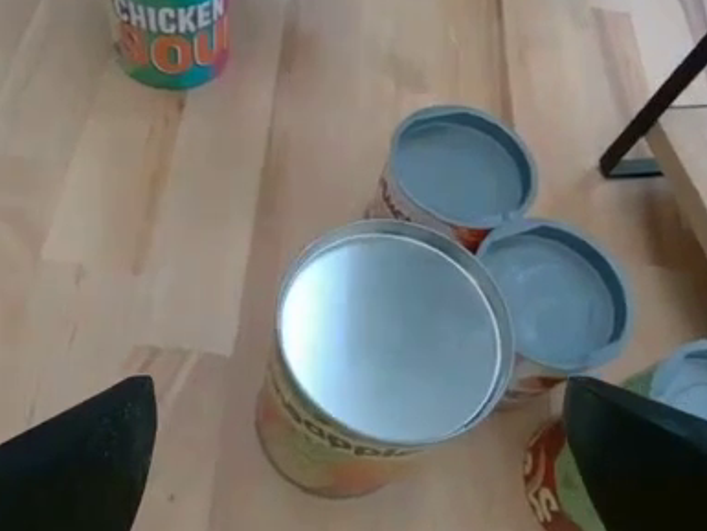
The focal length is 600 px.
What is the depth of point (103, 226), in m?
0.277
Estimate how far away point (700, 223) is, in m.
0.276
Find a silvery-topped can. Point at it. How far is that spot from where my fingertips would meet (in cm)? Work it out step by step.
Where the fingertips would meet: pixel (371, 398), depth ≈ 10.9 cm
Silvery-topped can: pixel (393, 338), depth ≈ 16.5 cm
Forward = object depth − fingertip depth = 16.5 − 10.9 = 5.6 cm
Right of the fingertips ≈ 1.2 cm
Down from the fingertips ≈ -0.7 cm
Distance = √(forward² + right² + down²) = √(5.6² + 1.2² + (-0.7)²) = 5.8 cm
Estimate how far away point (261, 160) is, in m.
0.307
